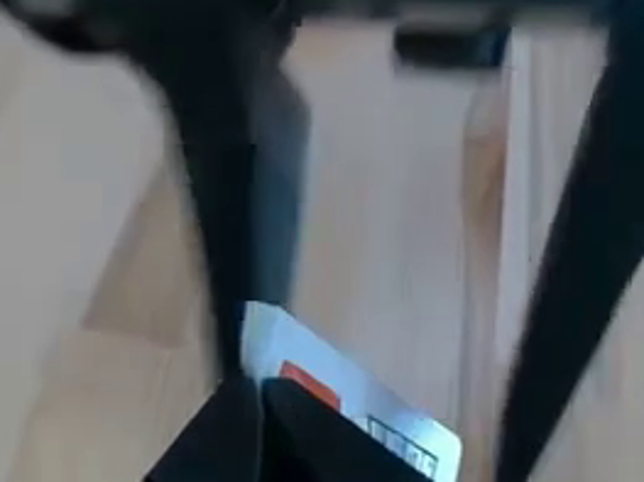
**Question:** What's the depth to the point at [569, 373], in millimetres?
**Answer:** Close to 125 mm.

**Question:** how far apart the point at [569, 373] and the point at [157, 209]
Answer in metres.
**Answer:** About 0.164 m.

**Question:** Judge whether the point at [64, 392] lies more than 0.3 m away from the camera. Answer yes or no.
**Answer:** no

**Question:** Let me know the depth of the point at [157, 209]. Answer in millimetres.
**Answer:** Somewhere near 259 mm.

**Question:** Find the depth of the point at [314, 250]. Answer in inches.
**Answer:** Close to 10.3 in.

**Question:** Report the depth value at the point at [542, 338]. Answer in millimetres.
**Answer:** Depth: 126 mm.

